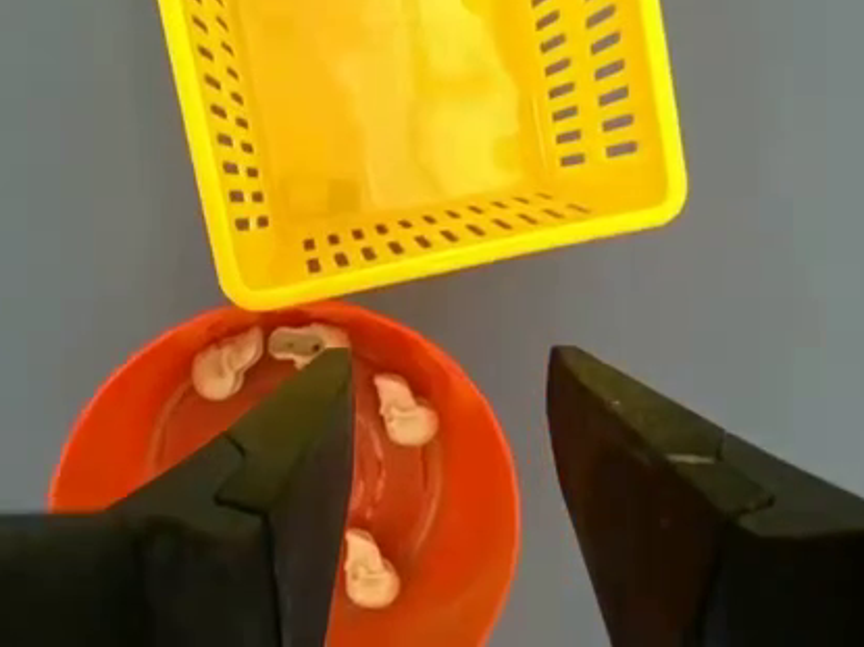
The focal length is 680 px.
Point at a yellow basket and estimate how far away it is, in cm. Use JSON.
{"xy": [415, 96], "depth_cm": 20.8}
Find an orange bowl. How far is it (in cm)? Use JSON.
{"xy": [436, 502], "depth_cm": 20.8}
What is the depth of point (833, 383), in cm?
22.9
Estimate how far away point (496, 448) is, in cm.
17.5
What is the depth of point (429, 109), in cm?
20.8
